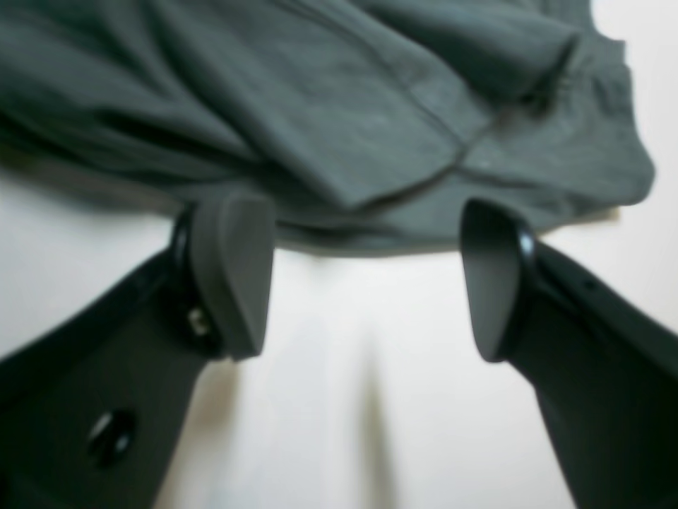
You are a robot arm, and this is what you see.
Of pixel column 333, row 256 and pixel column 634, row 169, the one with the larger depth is pixel column 634, row 169.
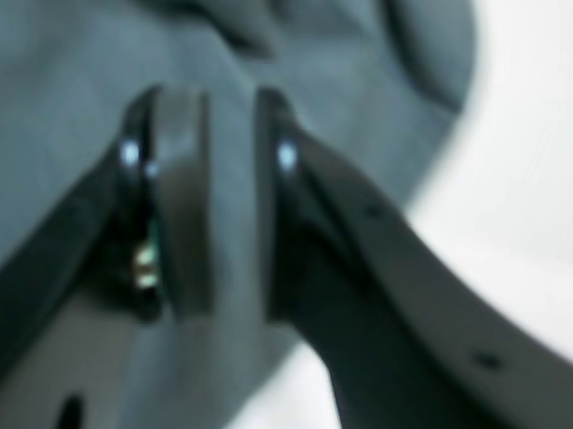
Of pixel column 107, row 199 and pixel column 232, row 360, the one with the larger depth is pixel column 232, row 360.
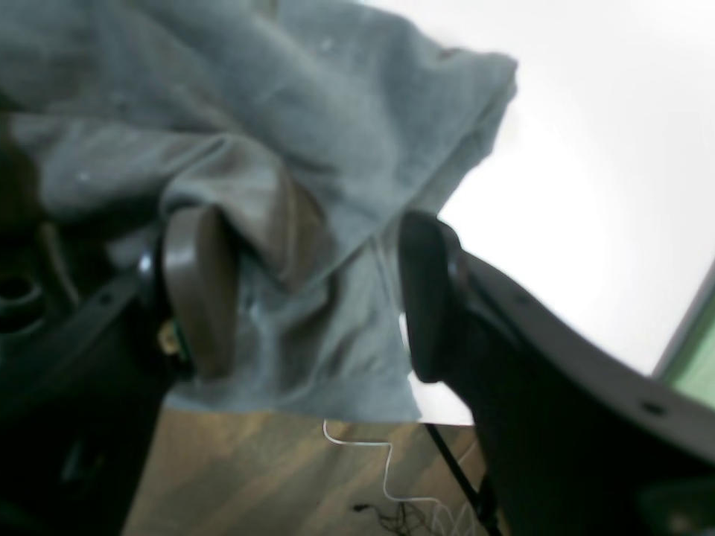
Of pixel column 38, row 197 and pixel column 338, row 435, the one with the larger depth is pixel column 338, row 435.
